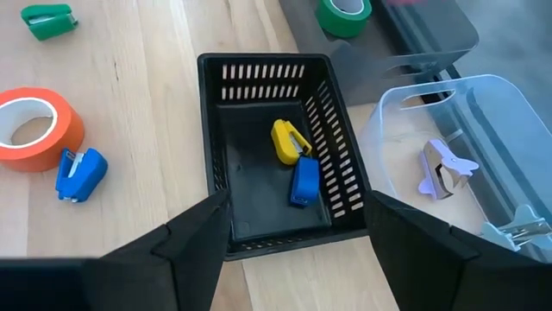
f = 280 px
**In the tool frame, what's the up-or-down component of the offset to the teal staple remover at (48, 18) from the tool axis? Answer in a sentence.**
It's 8.2 cm up.

**In the tool frame, what's the up-or-down component of the offset to the orange tape at (28, 103) from the tool axis? Answer in a sentence.**
It's 1.8 cm up.

**what sideways move puts the gripper in line with the blue stapler at (83, 167)? Answer in a sentence.**
My estimate is 15.1 cm to the left.

**For the teal staple remover at (48, 18), what's the left/right correction for the gripper? Answer in a sentence.**
I'd say 21.5 cm to the left.

**After a 10 cm push forward along its pointing axis, is the end effector still shy of the teal staple remover at (48, 18)? Yes or no?**
Yes.

